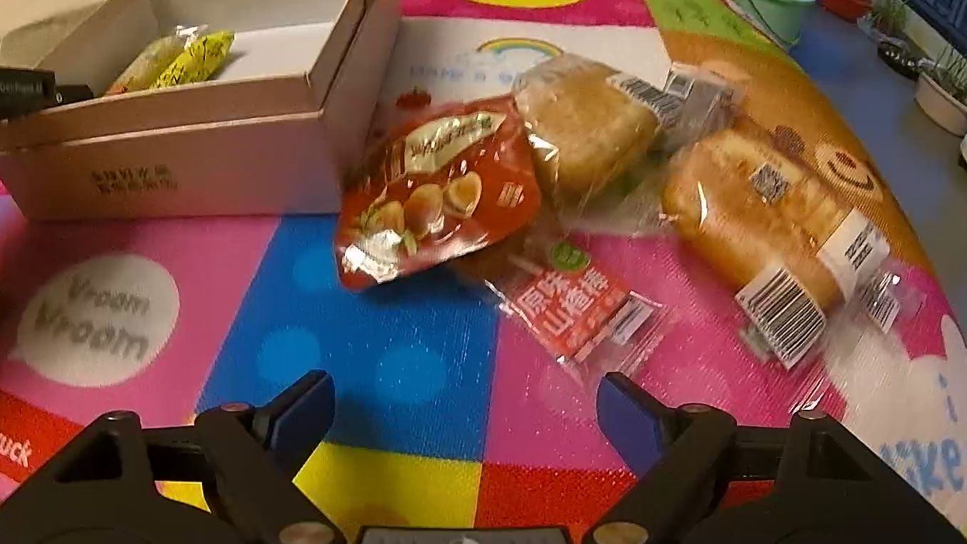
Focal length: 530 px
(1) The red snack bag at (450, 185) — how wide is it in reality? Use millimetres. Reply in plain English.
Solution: For the red snack bag at (450, 185), the width is 74 mm.
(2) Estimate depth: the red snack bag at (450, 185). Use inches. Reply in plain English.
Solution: The range from the camera to the red snack bag at (450, 185) is 7 in.
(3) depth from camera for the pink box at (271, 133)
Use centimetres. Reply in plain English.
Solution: Looking through the camera, the pink box at (271, 133) is about 18 cm away.
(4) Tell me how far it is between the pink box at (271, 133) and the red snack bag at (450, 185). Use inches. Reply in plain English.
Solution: Straight-line distance, the pink box at (271, 133) to the red snack bag at (450, 185): 3 in.
